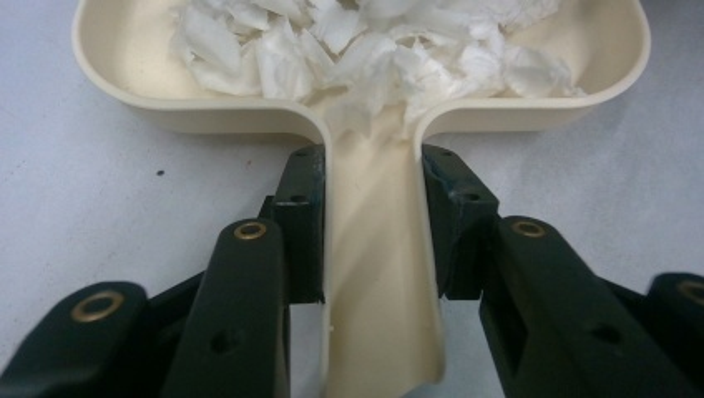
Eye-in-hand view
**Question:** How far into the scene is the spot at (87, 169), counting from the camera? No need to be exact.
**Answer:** 122 millimetres

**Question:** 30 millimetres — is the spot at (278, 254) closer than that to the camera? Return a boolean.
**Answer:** false

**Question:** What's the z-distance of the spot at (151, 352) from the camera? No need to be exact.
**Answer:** 59 millimetres

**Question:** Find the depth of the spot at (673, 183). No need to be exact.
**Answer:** 130 millimetres

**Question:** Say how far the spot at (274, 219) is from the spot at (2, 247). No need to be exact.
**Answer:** 106 millimetres

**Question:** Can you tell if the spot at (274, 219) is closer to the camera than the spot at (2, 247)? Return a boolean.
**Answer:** true

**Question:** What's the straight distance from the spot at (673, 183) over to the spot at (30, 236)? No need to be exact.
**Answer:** 222 millimetres

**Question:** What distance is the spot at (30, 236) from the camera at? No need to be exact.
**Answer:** 116 millimetres

